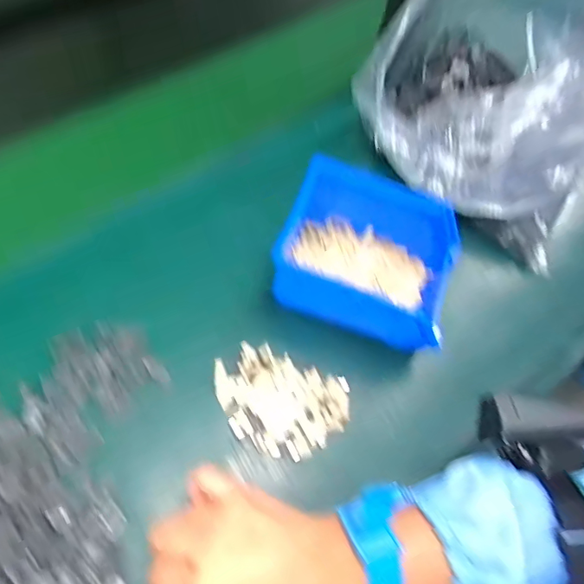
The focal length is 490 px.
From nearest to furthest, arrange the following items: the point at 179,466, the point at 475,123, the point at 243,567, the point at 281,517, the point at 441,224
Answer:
the point at 243,567 < the point at 281,517 < the point at 179,466 < the point at 441,224 < the point at 475,123

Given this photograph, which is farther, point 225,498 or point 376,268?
point 376,268

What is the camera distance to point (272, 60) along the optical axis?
54.3 centimetres

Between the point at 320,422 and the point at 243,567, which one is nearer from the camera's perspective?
the point at 243,567

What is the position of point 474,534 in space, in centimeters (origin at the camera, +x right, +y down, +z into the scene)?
(9.8, 13.0, 26.4)

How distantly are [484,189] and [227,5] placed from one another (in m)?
0.993

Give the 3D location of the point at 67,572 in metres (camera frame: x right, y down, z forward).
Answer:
(-0.136, 0.170, 0.281)

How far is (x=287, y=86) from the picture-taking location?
527 mm

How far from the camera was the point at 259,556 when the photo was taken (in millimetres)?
254

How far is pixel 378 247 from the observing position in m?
0.433

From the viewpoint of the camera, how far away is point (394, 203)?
15.68 inches

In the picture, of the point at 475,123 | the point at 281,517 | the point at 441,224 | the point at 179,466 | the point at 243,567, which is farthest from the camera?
the point at 475,123

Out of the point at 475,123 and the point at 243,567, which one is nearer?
the point at 243,567

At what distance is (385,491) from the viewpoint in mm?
260

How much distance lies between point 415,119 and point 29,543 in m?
0.465

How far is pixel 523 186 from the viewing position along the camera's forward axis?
447 millimetres

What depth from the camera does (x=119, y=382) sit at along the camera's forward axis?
0.347 metres

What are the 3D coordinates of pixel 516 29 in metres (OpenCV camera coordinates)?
(0.229, -0.269, 0.530)

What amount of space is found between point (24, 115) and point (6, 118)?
0.074 ft

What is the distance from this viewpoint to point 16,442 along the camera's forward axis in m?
0.309

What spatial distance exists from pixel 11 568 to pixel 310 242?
32.1 centimetres

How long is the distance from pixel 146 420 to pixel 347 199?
237 millimetres

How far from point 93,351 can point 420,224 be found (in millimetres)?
275
